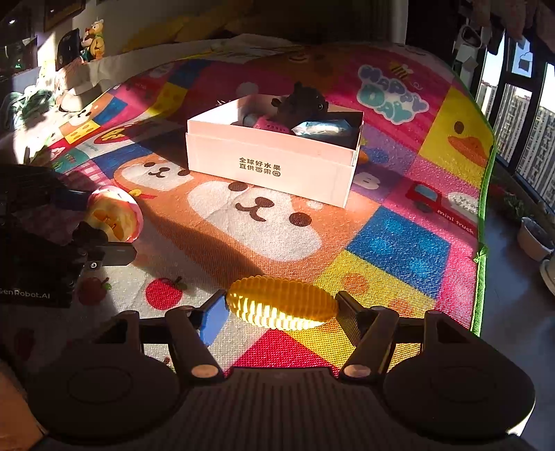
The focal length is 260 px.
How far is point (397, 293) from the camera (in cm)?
19.1
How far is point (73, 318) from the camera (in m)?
0.139
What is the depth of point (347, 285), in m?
0.195
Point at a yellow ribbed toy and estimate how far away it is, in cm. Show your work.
Pixel: (284, 304)
Edges: (225, 296), (337, 311)
Size in the image = sqrt((337 - 225)**2 + (311 - 296)**2) = 113 px
True size ~ 5.5 cm
Depth = focal length * true size / size in the image = 260 * 5.5 / 113 = 12.7 cm
